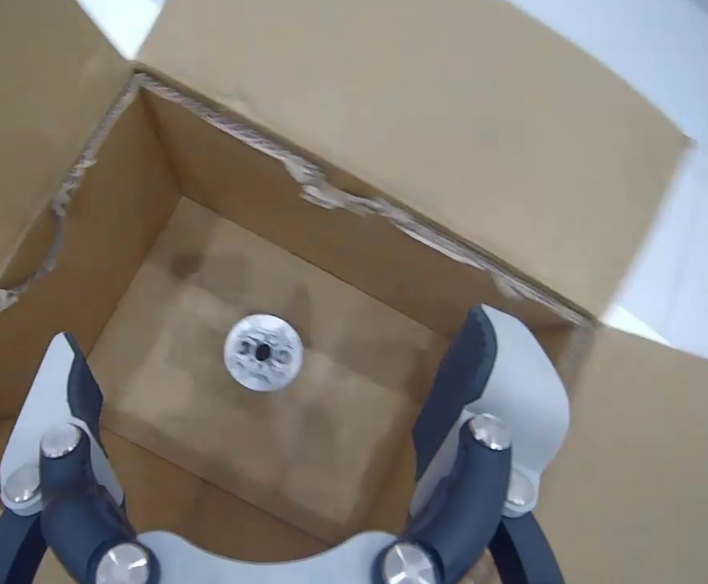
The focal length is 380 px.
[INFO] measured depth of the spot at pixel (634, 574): 20.0 cm.
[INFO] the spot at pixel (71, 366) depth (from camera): 8.7 cm.
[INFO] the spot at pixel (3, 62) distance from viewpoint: 13.2 cm.
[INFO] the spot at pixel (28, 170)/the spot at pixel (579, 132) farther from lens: The spot at pixel (579, 132).
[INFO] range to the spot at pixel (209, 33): 20.1 cm.
